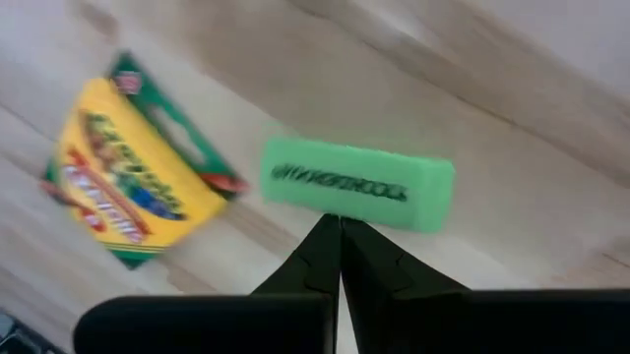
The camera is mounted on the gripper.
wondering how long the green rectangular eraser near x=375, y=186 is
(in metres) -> 0.059 m
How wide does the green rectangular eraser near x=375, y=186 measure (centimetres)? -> 2.1 cm
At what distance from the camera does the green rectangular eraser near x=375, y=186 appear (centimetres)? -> 9.5 cm
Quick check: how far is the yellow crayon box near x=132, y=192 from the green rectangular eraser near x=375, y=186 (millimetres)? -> 114 mm
